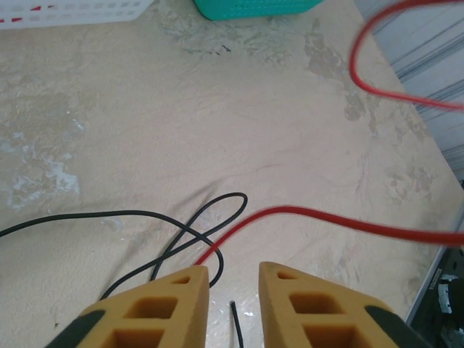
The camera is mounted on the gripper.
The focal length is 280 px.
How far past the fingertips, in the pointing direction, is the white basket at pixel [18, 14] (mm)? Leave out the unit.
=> 141
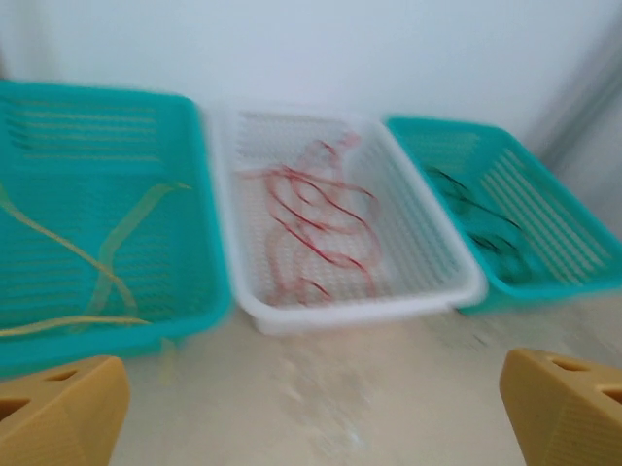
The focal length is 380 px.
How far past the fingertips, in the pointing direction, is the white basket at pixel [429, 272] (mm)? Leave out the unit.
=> 319
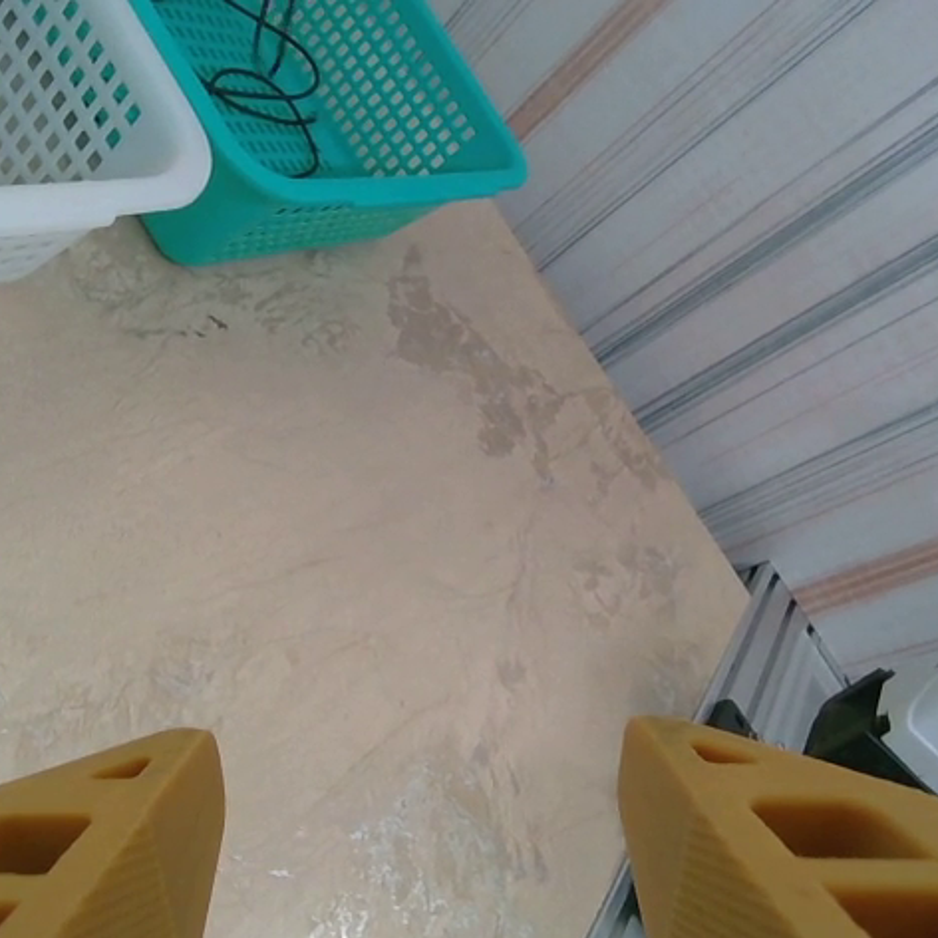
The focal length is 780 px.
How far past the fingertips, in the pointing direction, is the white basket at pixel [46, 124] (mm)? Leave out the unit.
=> 292
